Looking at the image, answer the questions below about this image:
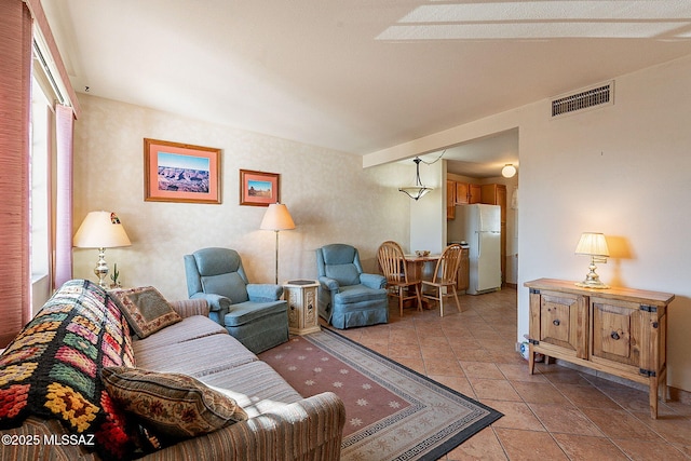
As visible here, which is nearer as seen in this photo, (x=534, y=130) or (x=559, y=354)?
(x=559, y=354)

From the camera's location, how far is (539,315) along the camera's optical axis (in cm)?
240

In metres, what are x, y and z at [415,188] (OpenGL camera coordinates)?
(1.13, 0.68, -4.80)

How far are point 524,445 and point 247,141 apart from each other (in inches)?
148

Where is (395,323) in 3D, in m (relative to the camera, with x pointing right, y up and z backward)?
(0.64, -1.18, -3.76)

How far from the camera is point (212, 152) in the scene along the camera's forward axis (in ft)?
11.1

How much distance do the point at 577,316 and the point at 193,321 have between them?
293 cm

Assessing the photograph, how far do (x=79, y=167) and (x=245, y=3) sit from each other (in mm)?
2286

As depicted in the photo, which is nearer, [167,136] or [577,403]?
[577,403]

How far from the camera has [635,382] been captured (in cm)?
222

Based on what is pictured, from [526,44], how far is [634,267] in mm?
1822

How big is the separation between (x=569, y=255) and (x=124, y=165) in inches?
166

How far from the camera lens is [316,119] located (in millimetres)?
3211

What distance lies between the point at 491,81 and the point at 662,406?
258 cm

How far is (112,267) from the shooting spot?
2828 millimetres

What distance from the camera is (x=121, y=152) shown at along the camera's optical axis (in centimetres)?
289

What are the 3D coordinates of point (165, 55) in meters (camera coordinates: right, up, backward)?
(-1.24, 1.21, -2.04)

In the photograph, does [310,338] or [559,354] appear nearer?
[559,354]

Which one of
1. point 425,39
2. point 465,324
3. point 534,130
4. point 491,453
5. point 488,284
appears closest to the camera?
point 491,453

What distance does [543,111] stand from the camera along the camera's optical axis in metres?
2.69

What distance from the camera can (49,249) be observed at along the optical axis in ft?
7.52

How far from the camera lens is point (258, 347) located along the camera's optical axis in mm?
2773

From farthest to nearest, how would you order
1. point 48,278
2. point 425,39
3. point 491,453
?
point 48,278 → point 425,39 → point 491,453
